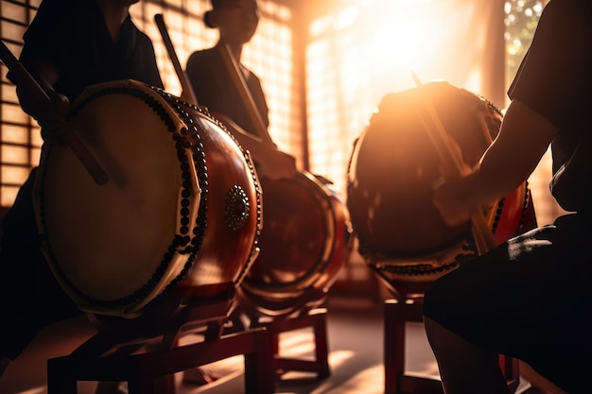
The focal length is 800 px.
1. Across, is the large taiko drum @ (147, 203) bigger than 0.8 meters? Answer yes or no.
no
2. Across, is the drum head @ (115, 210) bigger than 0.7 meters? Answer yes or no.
no
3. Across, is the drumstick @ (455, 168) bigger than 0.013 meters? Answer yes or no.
yes
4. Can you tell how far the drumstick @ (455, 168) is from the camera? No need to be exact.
about 63 inches
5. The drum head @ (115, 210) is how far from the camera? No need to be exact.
about 69 inches
